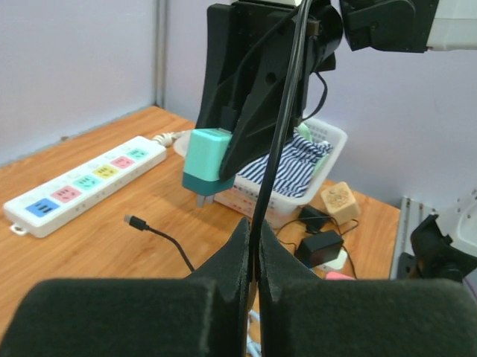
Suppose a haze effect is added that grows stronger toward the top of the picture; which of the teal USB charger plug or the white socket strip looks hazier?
the teal USB charger plug
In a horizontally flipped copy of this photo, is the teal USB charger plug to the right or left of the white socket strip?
left
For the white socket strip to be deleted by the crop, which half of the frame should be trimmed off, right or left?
left
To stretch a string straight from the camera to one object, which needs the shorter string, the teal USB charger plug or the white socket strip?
the teal USB charger plug
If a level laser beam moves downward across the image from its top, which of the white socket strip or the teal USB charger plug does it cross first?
the teal USB charger plug
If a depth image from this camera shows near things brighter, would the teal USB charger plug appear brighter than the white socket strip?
yes
